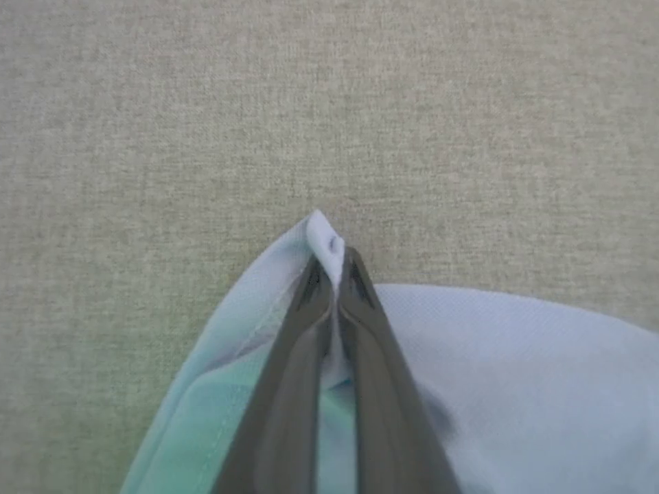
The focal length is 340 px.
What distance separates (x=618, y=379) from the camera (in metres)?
0.095

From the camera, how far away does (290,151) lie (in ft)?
0.342

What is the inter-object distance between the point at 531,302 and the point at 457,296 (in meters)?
0.022

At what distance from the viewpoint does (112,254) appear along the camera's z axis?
102mm

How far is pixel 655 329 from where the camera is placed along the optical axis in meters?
0.096

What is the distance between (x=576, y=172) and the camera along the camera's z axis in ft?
0.336

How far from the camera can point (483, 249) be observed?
0.324 feet

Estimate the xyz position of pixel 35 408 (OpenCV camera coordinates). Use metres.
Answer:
(-0.089, 0.049, 0.097)

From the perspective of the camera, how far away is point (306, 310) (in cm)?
8.1

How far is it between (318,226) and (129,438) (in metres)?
0.082

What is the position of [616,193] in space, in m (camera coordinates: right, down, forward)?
(0.088, -0.016, 0.101)

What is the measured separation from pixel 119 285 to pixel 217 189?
0.137ft

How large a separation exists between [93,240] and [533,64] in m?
0.154

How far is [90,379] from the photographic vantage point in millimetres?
97
